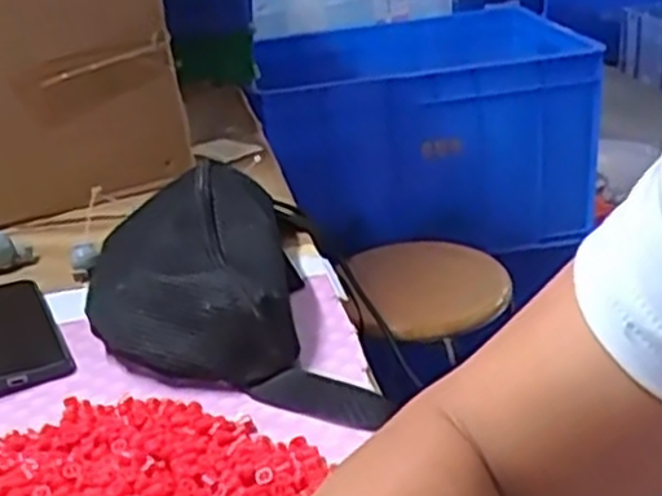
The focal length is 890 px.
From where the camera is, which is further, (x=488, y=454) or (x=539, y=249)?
(x=539, y=249)

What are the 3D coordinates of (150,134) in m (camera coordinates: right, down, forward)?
(-0.212, -0.133, 1.037)

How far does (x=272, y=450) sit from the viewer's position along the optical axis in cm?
50.8

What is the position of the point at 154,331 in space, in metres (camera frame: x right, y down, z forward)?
(-0.120, 0.057, 0.600)

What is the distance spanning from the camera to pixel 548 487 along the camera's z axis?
11.60 inches

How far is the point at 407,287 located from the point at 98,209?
2.177 feet

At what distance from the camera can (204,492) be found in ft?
1.491

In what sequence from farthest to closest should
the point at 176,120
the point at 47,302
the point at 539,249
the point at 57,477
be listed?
the point at 539,249 → the point at 176,120 → the point at 47,302 → the point at 57,477

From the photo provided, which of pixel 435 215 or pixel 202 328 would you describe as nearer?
pixel 202 328

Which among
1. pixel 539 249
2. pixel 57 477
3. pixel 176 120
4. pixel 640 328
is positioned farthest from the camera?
pixel 539 249

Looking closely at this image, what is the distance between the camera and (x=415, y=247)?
1.515 metres

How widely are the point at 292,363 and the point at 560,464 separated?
0.995 feet

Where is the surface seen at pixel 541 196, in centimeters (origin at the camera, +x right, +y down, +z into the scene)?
(37.9, -9.2, 162.0)

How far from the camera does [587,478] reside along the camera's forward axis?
293 millimetres

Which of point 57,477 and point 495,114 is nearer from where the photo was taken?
point 57,477

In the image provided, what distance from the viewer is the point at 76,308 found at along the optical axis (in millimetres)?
785

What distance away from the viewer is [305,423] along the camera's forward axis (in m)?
0.536

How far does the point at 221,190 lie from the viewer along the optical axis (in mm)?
694

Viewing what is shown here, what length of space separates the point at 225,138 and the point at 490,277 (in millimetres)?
603

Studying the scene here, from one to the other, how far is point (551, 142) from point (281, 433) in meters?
1.191

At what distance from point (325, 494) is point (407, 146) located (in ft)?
4.105

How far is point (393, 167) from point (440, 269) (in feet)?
0.644

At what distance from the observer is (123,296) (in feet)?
2.109
